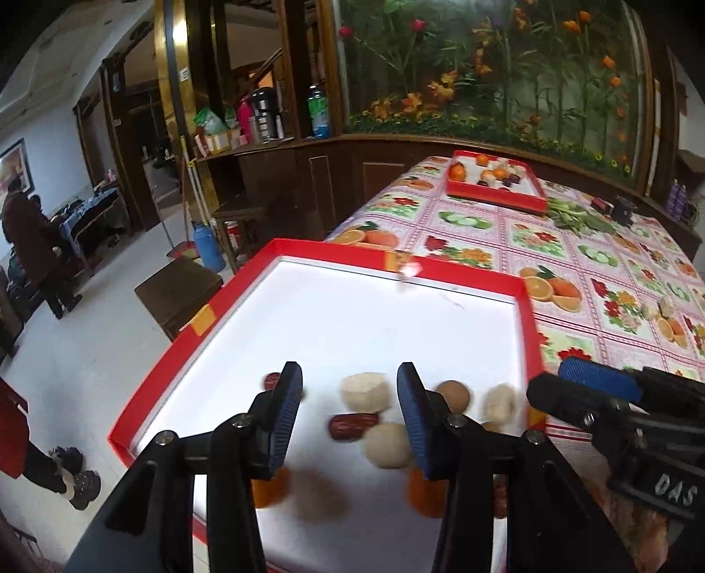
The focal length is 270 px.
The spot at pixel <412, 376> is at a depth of 0.106 m.
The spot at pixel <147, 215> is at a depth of 2.580 m.
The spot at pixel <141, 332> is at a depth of 1.293 m.
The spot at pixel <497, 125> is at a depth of 0.991 m.
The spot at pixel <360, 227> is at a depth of 0.350 m.
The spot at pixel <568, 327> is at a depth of 0.204 m.
